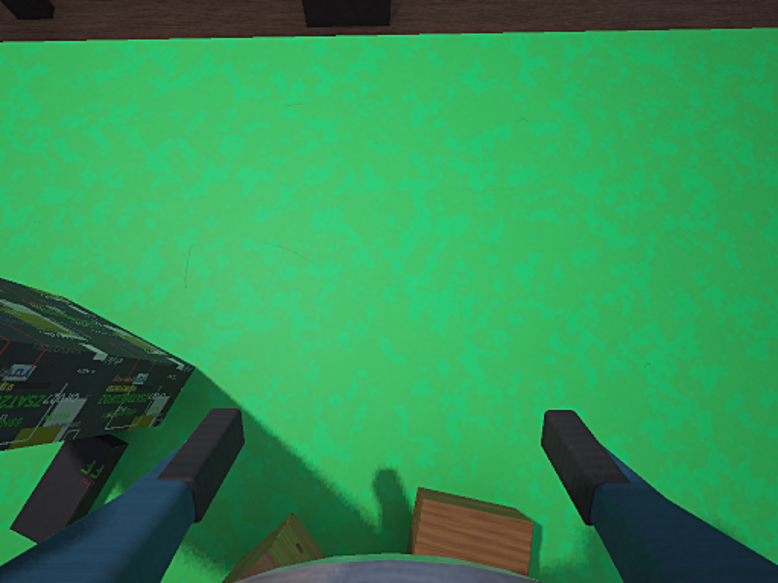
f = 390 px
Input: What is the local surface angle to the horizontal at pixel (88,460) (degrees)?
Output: 0
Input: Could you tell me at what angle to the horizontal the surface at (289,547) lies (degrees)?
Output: 90
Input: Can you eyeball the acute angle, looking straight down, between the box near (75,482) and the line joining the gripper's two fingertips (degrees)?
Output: 66
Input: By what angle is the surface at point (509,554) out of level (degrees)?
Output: 0
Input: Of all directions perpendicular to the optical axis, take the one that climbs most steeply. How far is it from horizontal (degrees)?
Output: 14
